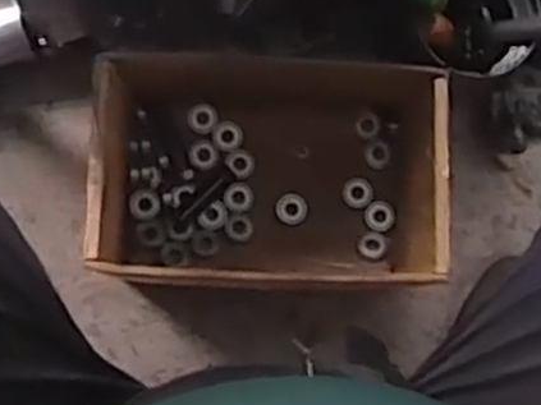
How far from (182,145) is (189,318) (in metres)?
0.200

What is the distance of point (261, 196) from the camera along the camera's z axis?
961 millimetres

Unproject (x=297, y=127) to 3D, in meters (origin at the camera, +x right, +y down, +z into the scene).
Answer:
(0.029, -0.080, 0.973)

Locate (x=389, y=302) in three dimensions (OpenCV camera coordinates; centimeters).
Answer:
(12.6, 10.6, 97.6)

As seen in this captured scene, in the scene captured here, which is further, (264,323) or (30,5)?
(264,323)

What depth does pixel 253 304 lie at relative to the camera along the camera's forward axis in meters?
1.025

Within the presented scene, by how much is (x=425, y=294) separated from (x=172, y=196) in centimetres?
28.6

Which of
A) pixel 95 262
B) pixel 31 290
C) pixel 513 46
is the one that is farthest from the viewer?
pixel 513 46

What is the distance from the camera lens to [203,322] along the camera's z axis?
1.008m

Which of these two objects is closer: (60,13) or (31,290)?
(31,290)

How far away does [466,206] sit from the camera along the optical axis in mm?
1009

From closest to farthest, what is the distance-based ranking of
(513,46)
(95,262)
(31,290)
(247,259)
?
(31,290) → (95,262) → (513,46) → (247,259)

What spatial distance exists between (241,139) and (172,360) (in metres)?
0.243

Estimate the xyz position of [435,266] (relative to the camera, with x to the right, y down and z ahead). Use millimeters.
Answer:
(142, 55, 793)

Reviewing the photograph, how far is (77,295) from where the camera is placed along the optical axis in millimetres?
958

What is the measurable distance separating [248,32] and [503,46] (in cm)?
26.7

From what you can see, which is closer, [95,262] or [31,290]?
[31,290]

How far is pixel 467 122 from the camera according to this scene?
1001 mm

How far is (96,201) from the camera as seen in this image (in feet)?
2.535

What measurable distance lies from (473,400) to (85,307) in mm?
490

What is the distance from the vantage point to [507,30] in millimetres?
853

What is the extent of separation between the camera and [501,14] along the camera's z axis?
0.899 m

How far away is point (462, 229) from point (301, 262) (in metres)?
0.192
